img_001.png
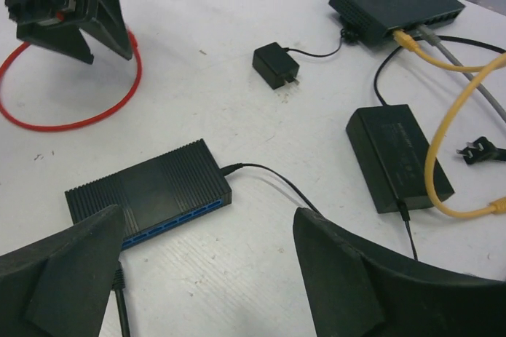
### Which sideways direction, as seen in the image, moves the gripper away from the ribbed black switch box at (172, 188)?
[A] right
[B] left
[A]

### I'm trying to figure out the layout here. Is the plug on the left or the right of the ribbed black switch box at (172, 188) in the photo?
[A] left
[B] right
[B]

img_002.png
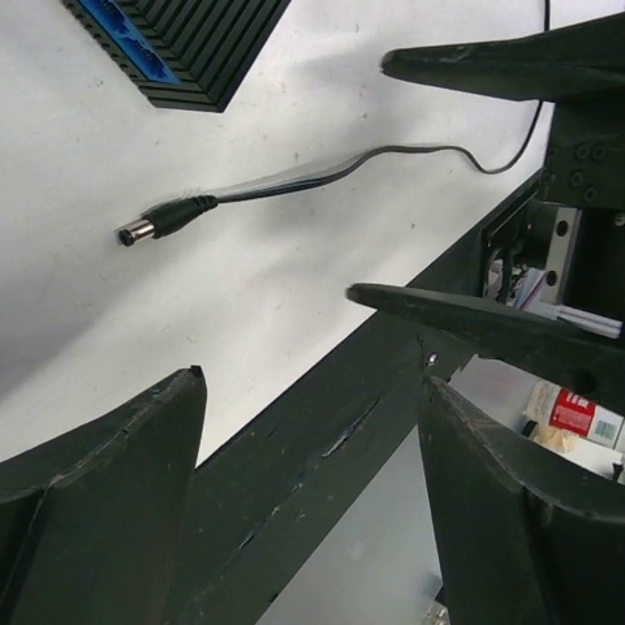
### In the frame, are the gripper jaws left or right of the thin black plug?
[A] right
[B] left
[A]

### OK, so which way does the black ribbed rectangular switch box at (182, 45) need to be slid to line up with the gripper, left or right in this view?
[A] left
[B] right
[B]

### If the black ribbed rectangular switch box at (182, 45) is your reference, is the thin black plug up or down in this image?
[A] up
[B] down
[B]

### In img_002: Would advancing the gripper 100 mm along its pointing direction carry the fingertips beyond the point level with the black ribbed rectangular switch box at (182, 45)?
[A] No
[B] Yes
[B]

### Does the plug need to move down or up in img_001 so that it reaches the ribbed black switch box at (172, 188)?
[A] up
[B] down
[B]

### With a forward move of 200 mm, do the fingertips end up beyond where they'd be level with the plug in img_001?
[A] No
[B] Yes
[A]

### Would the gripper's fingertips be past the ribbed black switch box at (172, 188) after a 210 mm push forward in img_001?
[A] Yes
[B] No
[A]

